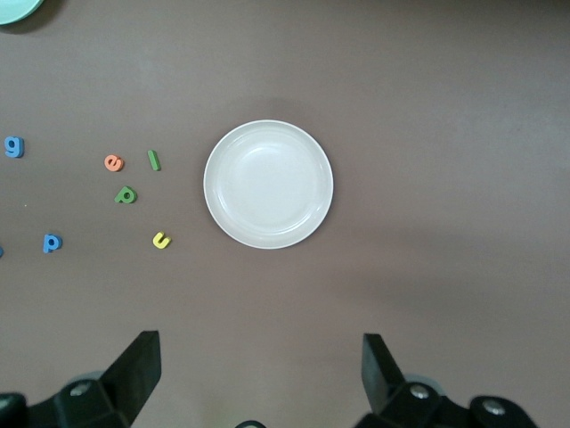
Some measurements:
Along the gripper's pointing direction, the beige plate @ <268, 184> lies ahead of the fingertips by 15.5 inches.
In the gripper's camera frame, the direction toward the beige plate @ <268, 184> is up.
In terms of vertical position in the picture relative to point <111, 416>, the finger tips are further up.
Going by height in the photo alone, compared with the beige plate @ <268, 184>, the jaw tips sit lower.
